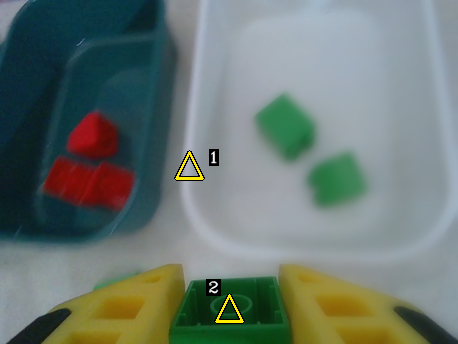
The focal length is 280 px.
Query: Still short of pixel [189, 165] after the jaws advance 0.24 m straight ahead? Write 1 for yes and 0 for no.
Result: 0
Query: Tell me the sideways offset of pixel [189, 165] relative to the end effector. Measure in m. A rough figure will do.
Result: It comes to 0.03 m to the left.
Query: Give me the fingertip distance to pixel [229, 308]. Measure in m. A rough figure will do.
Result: The gap is 0.01 m.
